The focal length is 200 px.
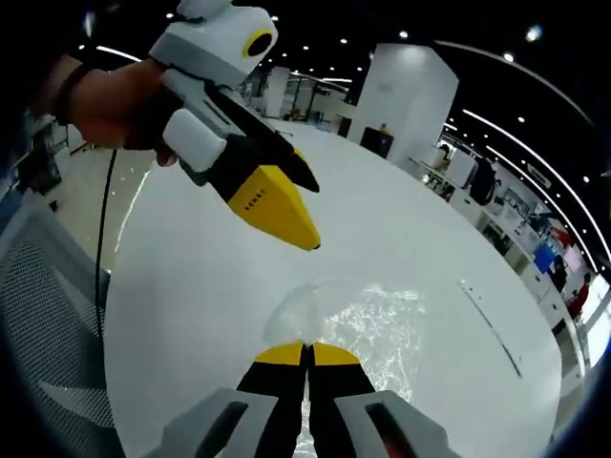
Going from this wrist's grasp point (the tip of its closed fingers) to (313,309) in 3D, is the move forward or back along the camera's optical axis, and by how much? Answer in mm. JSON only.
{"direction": "forward", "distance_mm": 92}

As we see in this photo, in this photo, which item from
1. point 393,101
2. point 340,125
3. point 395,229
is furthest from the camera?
point 340,125

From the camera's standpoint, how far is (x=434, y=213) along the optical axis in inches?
24.56

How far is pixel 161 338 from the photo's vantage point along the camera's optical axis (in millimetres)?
140

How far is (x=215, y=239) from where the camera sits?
25.9cm

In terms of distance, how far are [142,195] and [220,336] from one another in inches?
12.72

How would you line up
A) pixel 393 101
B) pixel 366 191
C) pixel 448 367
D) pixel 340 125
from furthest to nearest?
1. pixel 340 125
2. pixel 393 101
3. pixel 366 191
4. pixel 448 367

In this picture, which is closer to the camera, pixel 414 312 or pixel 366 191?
pixel 414 312

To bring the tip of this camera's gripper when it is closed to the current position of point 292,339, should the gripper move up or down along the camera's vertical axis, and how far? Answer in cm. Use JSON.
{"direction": "down", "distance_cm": 4.4}

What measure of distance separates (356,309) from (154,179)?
18.49 inches

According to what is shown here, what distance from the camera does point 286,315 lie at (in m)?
0.206

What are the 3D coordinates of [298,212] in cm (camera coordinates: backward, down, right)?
(-9.3, -1.4, -0.4)

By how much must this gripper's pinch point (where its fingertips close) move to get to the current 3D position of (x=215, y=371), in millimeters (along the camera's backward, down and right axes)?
(-10, 61, -94)

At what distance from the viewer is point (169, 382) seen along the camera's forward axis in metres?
0.112

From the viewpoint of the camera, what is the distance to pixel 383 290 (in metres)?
0.271

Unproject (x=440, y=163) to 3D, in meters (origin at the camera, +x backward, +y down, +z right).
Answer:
(-1.921, -0.954, 1.629)

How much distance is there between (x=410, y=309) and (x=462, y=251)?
1.242 feet

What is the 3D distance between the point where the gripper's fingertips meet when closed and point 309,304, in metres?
0.099

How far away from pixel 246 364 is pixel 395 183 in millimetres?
793

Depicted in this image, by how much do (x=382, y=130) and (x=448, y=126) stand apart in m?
3.763

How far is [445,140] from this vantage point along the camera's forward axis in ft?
12.855

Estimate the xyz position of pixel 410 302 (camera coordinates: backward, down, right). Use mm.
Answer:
(-264, 93, 156)

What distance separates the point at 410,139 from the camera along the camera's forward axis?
2067 millimetres

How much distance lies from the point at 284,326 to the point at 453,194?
2338mm

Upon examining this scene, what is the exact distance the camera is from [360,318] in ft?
0.739

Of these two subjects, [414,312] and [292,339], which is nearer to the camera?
[292,339]

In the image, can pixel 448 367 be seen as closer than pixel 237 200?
No
